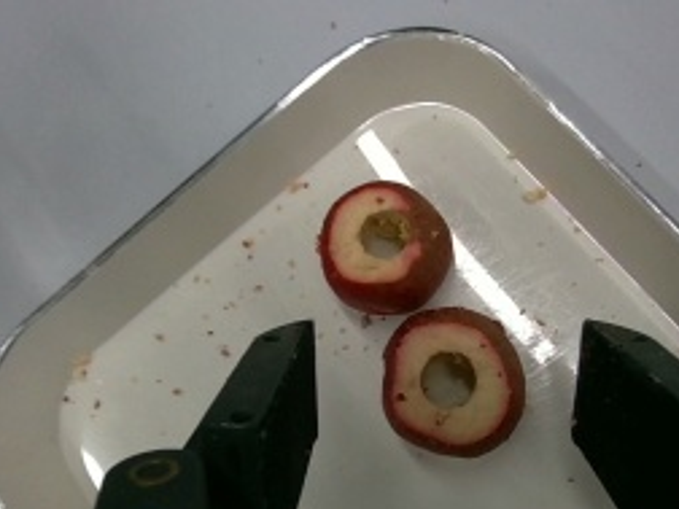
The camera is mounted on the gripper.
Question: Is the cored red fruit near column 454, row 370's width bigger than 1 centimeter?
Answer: Yes.

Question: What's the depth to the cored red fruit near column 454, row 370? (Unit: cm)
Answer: About 11.6 centimeters.

